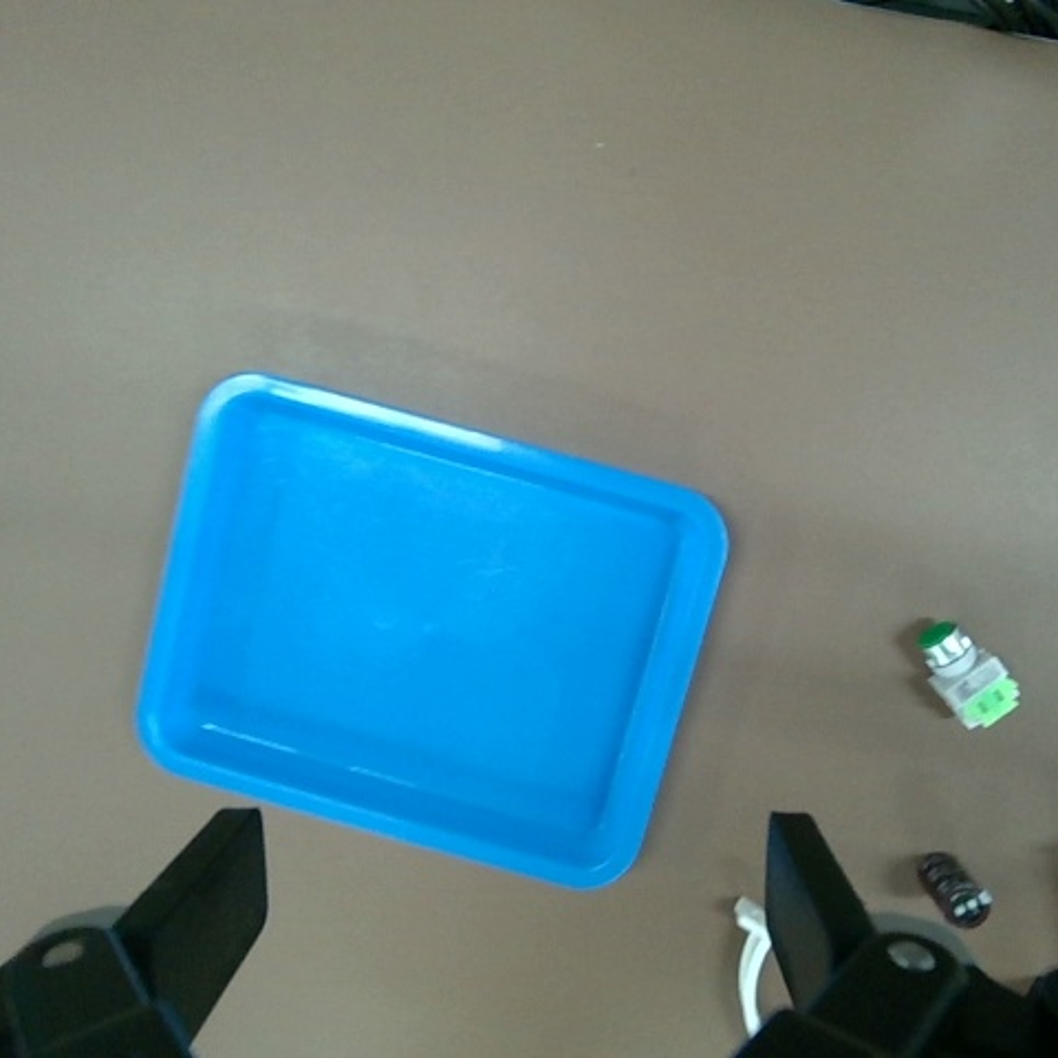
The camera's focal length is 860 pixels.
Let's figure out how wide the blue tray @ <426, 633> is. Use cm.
33.2 cm
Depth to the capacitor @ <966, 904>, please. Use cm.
52.0 cm
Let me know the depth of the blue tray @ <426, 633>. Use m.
0.558 m
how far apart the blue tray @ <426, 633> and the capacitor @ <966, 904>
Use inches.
14.8 in
